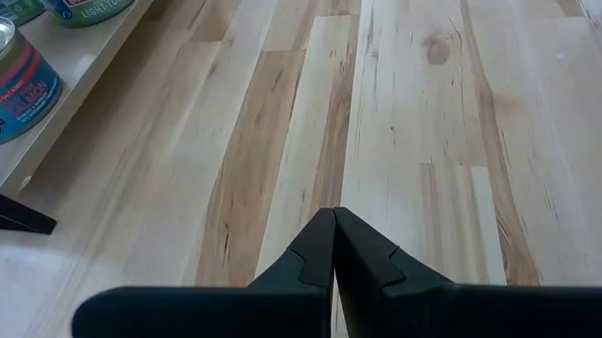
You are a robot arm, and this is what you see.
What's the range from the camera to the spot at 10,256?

8.6 in.

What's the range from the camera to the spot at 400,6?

11.6 in.

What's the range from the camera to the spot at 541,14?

10.1 in.

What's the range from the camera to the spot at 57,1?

10.4 in.

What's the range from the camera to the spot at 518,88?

8.7 in.

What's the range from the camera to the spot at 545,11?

10.1 in.

